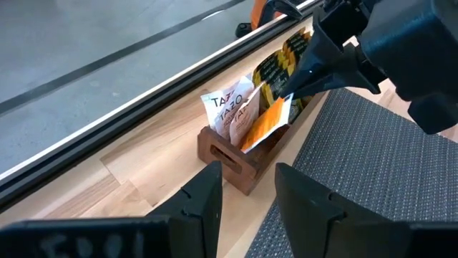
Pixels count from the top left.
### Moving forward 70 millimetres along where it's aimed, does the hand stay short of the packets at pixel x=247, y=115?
Yep.

